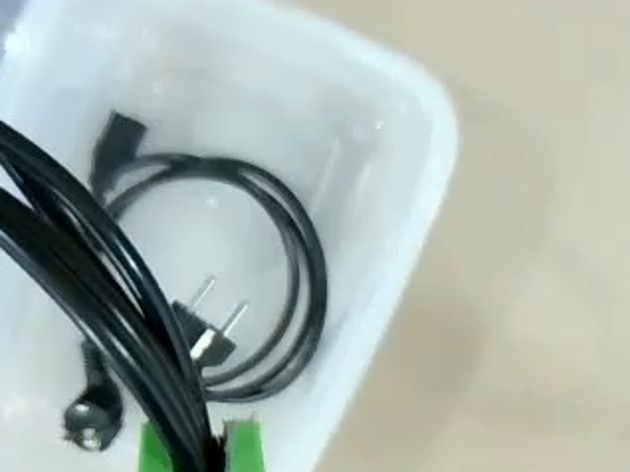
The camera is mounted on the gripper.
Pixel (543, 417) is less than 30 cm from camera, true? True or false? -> false
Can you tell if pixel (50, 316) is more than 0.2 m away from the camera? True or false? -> true
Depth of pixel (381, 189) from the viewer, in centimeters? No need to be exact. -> 41 cm
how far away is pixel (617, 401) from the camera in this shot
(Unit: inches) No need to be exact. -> 18 in
